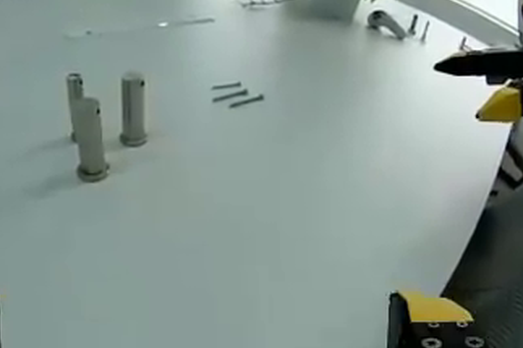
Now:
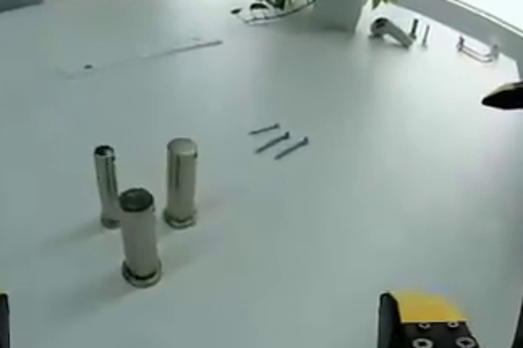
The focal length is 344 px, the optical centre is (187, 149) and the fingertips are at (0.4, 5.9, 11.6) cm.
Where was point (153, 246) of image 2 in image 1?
[100, 147]
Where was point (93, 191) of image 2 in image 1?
[68, 119]
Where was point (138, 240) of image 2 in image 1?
[86, 137]
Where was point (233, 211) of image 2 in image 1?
[182, 141]
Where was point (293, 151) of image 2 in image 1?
[248, 103]
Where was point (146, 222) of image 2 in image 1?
[92, 121]
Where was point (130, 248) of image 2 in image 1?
[81, 148]
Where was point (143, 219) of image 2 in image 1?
[89, 118]
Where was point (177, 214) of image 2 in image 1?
[129, 135]
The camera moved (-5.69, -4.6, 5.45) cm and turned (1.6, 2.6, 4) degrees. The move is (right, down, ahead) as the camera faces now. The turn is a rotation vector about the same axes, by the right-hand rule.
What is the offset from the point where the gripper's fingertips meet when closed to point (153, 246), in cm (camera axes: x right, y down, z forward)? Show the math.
In image 1: (100, 147)
Lens distortion: small
Without the rotation = (100, 147) rotated by (-1.6, -2.6, -4) degrees = (84, 163)
Shift in y = 163 - 246 = -83 px
Pixels from centre = 163 - 149 = 14 px
Depth = (focal length × move down - pixels from centre × move ahead) / shift = (344 × (-4.6) - 14 × 5.45) / (-83) = (-1582.4 - 76.3) / (-83) = -1658.7 / (-83) = 20.0 cm
Right of the camera ≈ -2.0 cm
Down from the camera ≈ 5.9 cm
From the fingertips = (right, down, depth) - fingertips = (-2.0, 5.9, 20.0) - (0.4, 5.9, 11.6) = (-2.4, 0.0, 8.4) cm
Between the fingers? no
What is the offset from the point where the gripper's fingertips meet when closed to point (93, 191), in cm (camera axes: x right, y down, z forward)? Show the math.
In image 1: (68, 119)
Lens distortion: small
Without the rotation = (68, 119) rotated by (-1.6, -2.6, -4) degrees = (49, 137)
Shift in y = 137 - 191 = -54 px
Pixels from centre = 137 - 149 = -12 px
Depth = (focal length × move down - pixels from centre × move ahead) / shift = (344 × (-4.6) - (-12) × 5.45) / (-54) = (-1582.4 - (-65.4)) / (-54) = -1517 / (-54) = 28.1 cm
Right of the camera ≈ -7.9 cm
Down from the camera ≈ 3.6 cm
From the fingertips = (right, down, depth) - fingertips = (-7.9, 3.6, 28.1) - (0.4, 5.9, 11.6) = (-8.3, -2.3, 16.5) cm
Between the fingers? no
